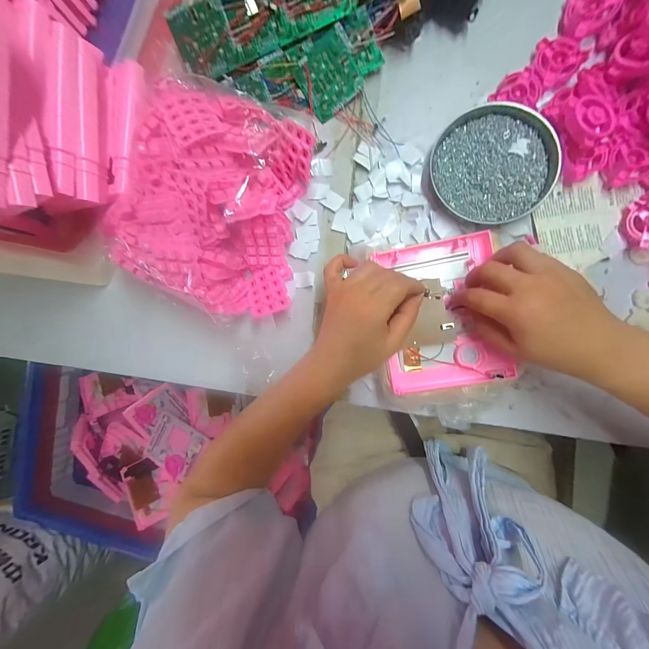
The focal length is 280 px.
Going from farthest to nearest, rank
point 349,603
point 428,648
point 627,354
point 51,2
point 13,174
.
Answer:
point 51,2 → point 13,174 → point 627,354 → point 349,603 → point 428,648

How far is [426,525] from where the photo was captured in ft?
0.750

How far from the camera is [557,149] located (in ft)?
1.000

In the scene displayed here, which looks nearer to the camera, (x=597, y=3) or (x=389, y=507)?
(x=389, y=507)

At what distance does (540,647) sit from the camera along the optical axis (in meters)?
0.157

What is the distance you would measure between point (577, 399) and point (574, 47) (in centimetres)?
40.2

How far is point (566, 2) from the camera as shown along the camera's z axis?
12.42 inches

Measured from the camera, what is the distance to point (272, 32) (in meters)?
0.338

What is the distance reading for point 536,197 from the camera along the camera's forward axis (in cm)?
31.7

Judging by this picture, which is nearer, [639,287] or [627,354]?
[627,354]

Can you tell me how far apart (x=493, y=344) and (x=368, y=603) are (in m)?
0.240

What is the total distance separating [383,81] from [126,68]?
0.319m

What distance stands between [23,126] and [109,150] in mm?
86

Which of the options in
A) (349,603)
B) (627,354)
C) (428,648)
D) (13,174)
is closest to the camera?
(428,648)

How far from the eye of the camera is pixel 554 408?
13.20 inches

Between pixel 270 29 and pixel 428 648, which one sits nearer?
pixel 428 648

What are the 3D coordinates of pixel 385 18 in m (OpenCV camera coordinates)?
(0.071, -0.356, 0.320)

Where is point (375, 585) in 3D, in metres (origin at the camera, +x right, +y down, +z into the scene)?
(0.035, 0.182, 0.191)

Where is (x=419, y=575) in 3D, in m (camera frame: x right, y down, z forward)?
(0.068, 0.181, 0.199)

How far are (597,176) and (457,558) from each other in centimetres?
41.9

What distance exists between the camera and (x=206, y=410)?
73.1 centimetres

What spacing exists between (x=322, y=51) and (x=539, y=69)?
25.2 cm

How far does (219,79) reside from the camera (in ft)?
1.192
